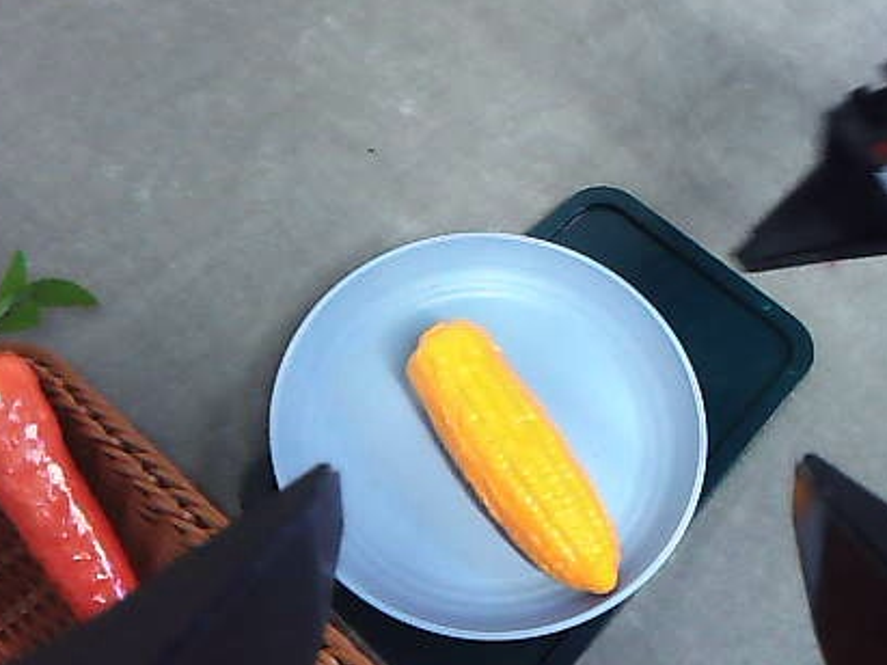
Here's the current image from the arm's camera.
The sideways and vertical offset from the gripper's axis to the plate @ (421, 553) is 6.8 cm to the left and 21.1 cm down.
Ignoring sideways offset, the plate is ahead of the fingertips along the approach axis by 26.1 cm.
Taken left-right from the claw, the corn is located 3.3 cm to the left.
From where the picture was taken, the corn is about 43.7 cm away.
